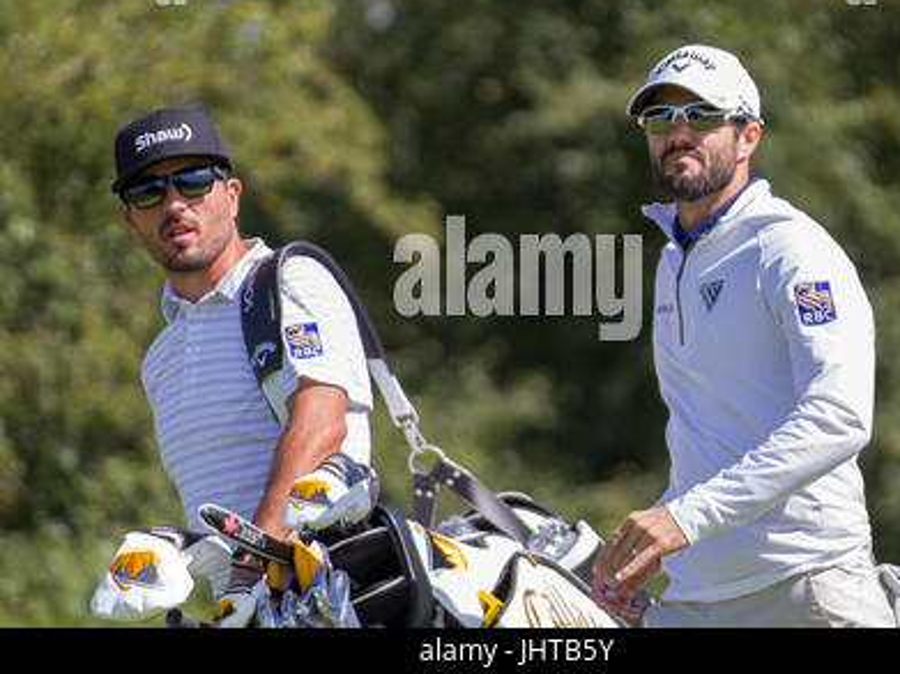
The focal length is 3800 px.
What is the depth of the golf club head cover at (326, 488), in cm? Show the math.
Opposite edges: (289, 495), (379, 495)
Physical size ≈ 15.5 cm
Size in the image = 379 − 289 = 90 px
Depth = focal length × physical size ÷ size in the image = 3800 × 15.5 ÷ 90 = 654.4 cm
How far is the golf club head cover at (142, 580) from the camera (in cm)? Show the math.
Opposite edges: (96, 586), (194, 585)
Physical size ≈ 16.4 cm
Size in the image = √((194 − 96)² + (586 − 585)²) = 98 px
Depth = focal length × physical size ÷ size in the image = 3800 × 16.4 ÷ 98 = 635.9 cm
